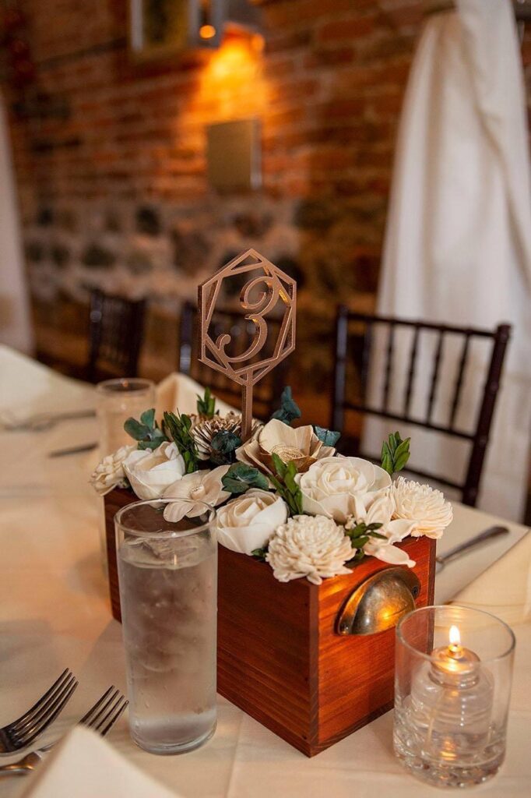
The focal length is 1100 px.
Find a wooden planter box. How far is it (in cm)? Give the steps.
Position in the image: (297, 644)
Edges: (107, 546), (392, 695)
Size in the image = √((392 - 107)² + (695 - 546)²) = 322 px
Real size ≈ 22.6 cm
Depth = focal length · real size / size in the image = 1100 · 22.6 / 322 = 77.2 cm
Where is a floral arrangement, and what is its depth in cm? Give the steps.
Position in the image: (279, 489)
Edges: (107, 457), (444, 527)
Size in the image = √((444 - 107)² + (527 - 457)²) = 344 px
Real size ≈ 24.7 cm
Depth = focal length · real size / size in the image = 1100 · 24.7 / 344 = 79.0 cm
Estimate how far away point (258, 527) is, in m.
0.755
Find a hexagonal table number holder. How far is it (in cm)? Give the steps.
Position in the image: (258, 311)
Edges: (243, 440), (256, 252)
Size in the image = √((256 - 243)² + (440 - 252)²) = 188 px
Real size ≈ 14.6 cm
Depth = focal length · real size / size in the image = 1100 · 14.6 / 188 = 85.4 cm
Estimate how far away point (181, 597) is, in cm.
74.8
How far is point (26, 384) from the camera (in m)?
1.701
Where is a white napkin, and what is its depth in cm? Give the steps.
Position in the image: (181, 396)
Edges: (157, 391), (233, 407)
Size in the image = √((233 - 157)² + (407 - 391)²) = 78 px
Real size ≈ 9.7 cm
Depth = focal length · real size / size in the image = 1100 · 9.7 / 78 = 136.8 cm
